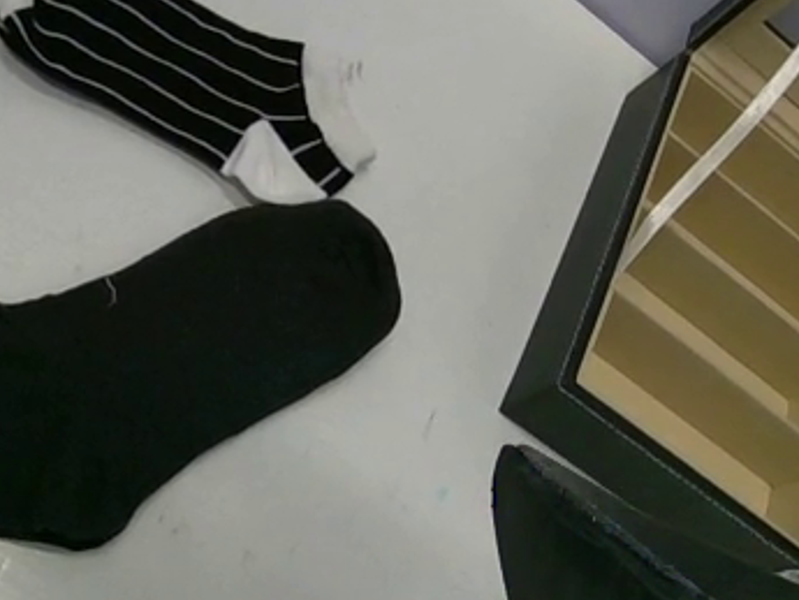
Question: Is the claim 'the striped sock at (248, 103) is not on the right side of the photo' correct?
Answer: yes

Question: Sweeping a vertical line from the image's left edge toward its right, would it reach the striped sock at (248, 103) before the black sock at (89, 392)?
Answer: no

